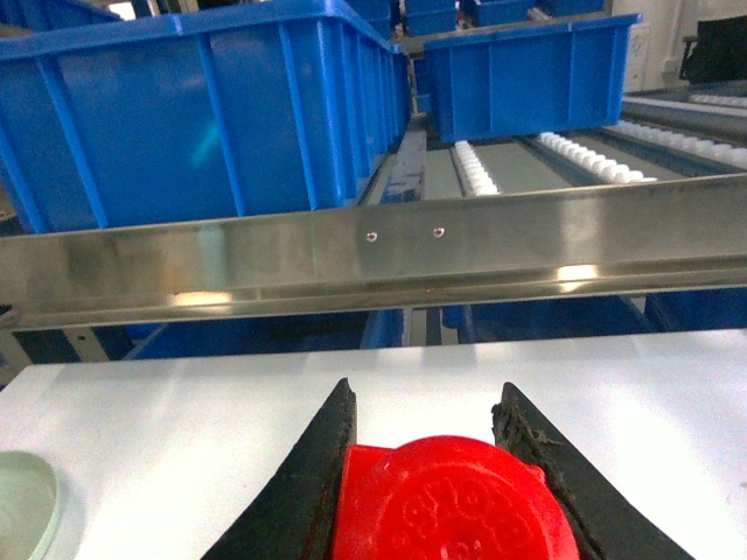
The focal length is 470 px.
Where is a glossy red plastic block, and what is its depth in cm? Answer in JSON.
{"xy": [452, 503], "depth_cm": 6.4}
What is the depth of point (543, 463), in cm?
7.1
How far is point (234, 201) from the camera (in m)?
0.39
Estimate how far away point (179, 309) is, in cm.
45.1
